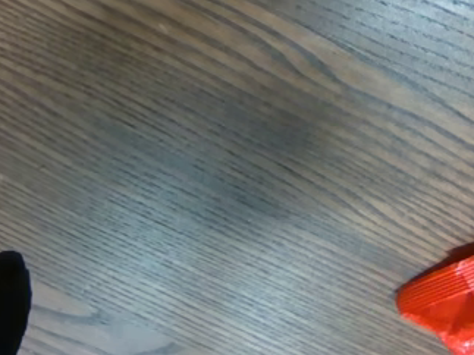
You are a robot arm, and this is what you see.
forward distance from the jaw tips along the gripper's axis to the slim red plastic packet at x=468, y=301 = 0.09 m
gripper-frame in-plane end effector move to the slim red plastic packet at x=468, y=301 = Right: 0.09 m, then down: 0.10 m
